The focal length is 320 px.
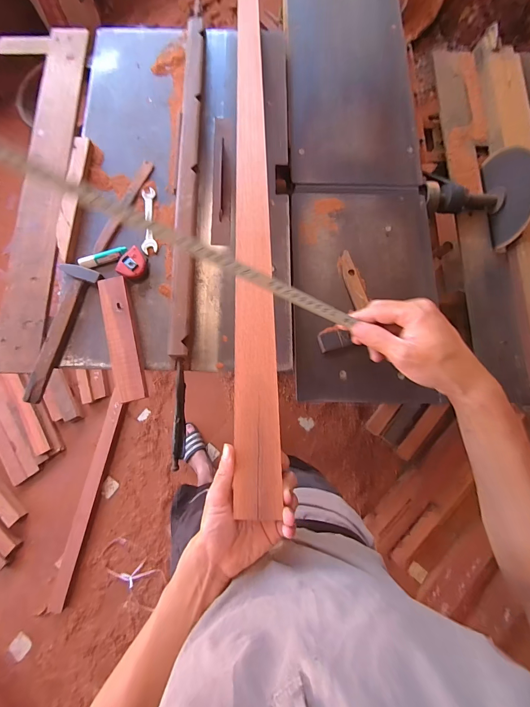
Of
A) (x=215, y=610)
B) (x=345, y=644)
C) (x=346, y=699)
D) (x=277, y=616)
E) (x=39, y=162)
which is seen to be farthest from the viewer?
(x=39, y=162)

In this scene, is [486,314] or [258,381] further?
[486,314]

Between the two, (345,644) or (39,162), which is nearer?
(345,644)

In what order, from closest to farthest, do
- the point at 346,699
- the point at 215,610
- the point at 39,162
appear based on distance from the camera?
the point at 346,699
the point at 215,610
the point at 39,162

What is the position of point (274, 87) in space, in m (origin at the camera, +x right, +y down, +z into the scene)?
(0.019, -0.666, 0.731)

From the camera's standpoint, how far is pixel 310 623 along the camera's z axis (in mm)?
301

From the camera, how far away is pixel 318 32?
0.827 metres

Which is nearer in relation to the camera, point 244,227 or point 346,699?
point 346,699

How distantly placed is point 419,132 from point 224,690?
109.3 cm

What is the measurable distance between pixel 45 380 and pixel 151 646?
0.478m

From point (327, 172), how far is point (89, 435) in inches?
52.06

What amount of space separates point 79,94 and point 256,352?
843mm

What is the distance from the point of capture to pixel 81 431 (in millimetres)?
1315

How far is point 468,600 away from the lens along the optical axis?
1.348 metres

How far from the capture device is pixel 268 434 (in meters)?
0.383

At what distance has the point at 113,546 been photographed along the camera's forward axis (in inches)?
50.79

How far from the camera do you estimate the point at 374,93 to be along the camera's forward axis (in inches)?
32.54

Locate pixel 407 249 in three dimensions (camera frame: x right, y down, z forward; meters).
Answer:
(0.323, -0.251, 0.758)

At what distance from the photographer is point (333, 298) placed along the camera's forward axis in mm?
724

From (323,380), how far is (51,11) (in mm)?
2148

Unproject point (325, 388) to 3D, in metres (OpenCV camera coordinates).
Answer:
(0.124, 0.066, 0.723)

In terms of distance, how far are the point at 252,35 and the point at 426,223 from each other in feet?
1.943

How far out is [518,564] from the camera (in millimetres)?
359
